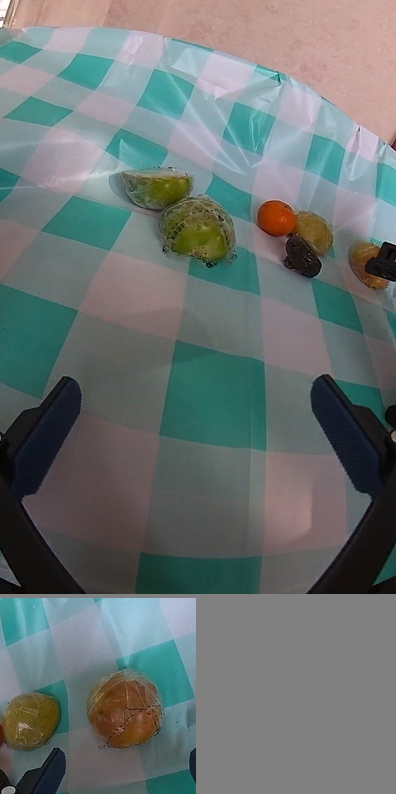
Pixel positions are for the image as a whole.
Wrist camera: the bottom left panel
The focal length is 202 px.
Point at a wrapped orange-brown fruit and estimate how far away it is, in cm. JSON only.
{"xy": [125, 708], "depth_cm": 13.9}
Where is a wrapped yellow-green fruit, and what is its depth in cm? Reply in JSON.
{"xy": [31, 722], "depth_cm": 15.8}
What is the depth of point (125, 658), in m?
0.182
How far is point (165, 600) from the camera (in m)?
0.167
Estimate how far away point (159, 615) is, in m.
0.170
